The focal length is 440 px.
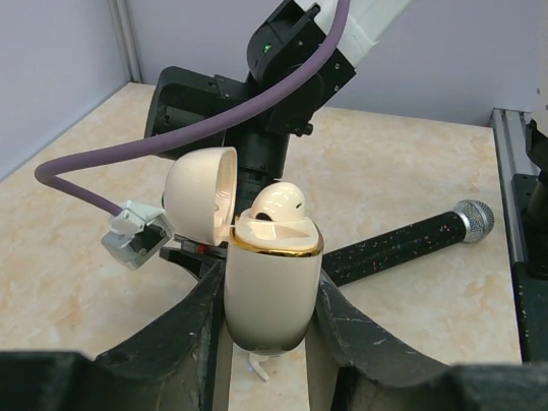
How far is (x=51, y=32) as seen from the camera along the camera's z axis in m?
0.74

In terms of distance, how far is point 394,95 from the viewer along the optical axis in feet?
2.75

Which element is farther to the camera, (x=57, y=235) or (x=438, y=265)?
(x=57, y=235)

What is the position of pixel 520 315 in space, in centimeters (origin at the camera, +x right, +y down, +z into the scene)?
(25.7, 11.5, 45.5)

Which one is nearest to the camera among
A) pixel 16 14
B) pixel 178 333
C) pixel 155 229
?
pixel 178 333

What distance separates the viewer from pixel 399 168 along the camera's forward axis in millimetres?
666

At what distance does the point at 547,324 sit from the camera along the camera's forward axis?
1.454 feet

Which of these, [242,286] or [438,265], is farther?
[438,265]

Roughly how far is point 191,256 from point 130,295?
17.1 centimetres

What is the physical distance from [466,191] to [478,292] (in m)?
0.19

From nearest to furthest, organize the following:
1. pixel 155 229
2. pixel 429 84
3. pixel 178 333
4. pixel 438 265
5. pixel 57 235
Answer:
1. pixel 178 333
2. pixel 155 229
3. pixel 438 265
4. pixel 57 235
5. pixel 429 84

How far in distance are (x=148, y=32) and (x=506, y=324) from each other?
32.69 inches

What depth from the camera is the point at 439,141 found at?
72.0 centimetres

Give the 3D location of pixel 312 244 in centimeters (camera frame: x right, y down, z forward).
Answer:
(0.9, 0.9, 9.8)

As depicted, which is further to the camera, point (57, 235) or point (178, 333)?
point (57, 235)

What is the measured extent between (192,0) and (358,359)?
89.0 centimetres

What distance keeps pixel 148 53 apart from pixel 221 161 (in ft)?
3.04

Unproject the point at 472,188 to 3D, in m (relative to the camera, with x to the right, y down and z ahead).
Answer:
(0.280, -0.023, 0.624)

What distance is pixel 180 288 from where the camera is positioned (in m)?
0.49

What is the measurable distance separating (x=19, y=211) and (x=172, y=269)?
256 mm

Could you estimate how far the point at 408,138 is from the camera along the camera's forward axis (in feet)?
2.39

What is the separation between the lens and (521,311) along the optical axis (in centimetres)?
45.8

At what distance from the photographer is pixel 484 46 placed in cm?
74.5
